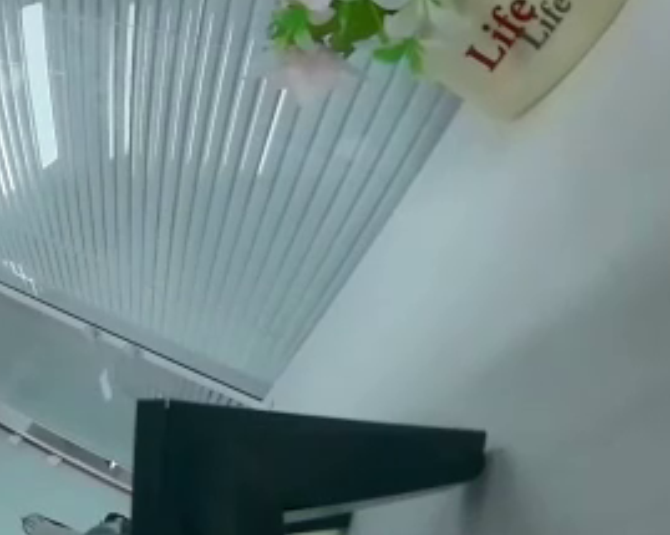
Input: Tell me how far into the scene the surface at (x=100, y=105) sits, measured from the camera. (Unit: mm)
Output: 390mm.
Input: Camera-to-surface at (x=148, y=28) range in mm?
Output: 339mm.
Input: Is the camera closer to the surface at (x=287, y=41) than to the surface at (x=138, y=386)?
Output: Yes.
Input: Tell me the distance between the camera and the surface at (x=90, y=230). (Unit: mm)
Output: 506mm.
Input: Depth to the surface at (x=429, y=220), please. (Unit: mm)
Output: 317mm.
Input: Would the surface at (x=372, y=177) be more than 170mm from the camera in this shot?
Output: Yes.
Input: Between the surface at (x=372, y=177) and the surface at (x=287, y=41), how far is it in mm?
Output: 248mm.
